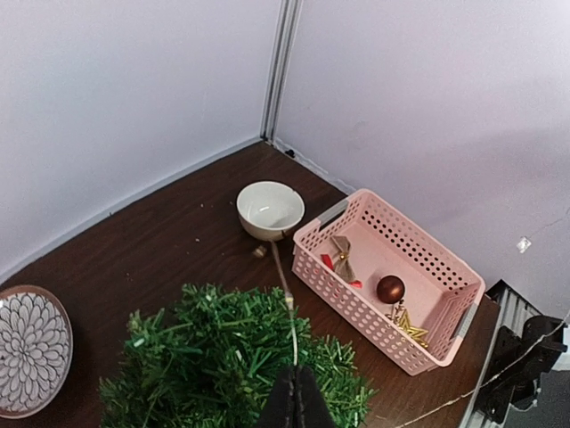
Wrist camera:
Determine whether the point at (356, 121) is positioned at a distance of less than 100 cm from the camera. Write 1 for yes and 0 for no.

1

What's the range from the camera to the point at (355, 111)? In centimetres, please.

approx. 62 cm

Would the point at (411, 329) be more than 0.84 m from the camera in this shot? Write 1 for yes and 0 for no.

0

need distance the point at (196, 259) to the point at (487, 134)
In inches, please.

approx. 22 in

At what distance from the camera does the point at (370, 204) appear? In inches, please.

approx. 22 in

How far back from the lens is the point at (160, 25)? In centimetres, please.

approx. 40 cm

